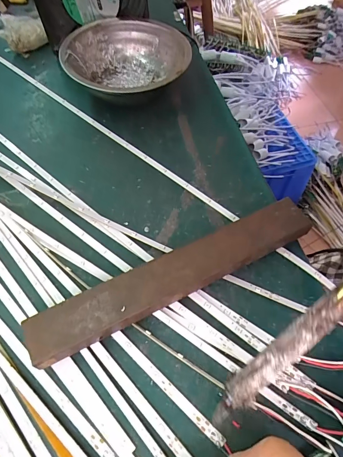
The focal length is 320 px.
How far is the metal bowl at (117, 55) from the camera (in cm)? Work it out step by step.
Edges: (58, 55), (192, 55)
Actual span ≈ 14.1 cm
Span in pixels = 192 − 58 = 134 px
Depth = focal length × actual span ÷ span in pixels = 320 × 14.1 ÷ 134 = 33.7 cm
